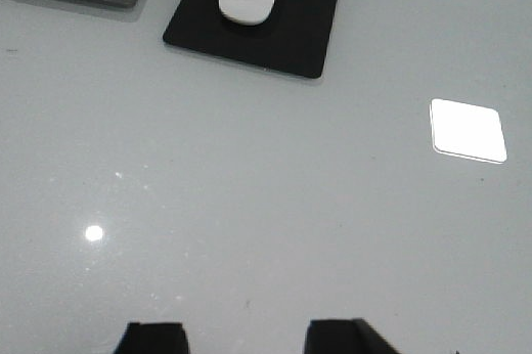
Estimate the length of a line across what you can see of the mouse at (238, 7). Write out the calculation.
Real size ≈ 5.4 cm
Opposite edges: (219, 7), (271, 7)
Apparent size = 271 - 219 = 52 px
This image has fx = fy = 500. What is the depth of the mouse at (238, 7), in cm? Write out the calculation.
Depth = focal length × real size / apparent size = 500 × 5.4 / 52 = 51.9 cm
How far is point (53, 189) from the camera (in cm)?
39.4
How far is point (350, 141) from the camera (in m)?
0.46
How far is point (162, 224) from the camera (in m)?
0.39
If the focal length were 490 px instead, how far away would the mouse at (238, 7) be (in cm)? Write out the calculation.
Depth = focal length × real size / apparent size = 490 × 5.4 / 52 = 50.9 cm
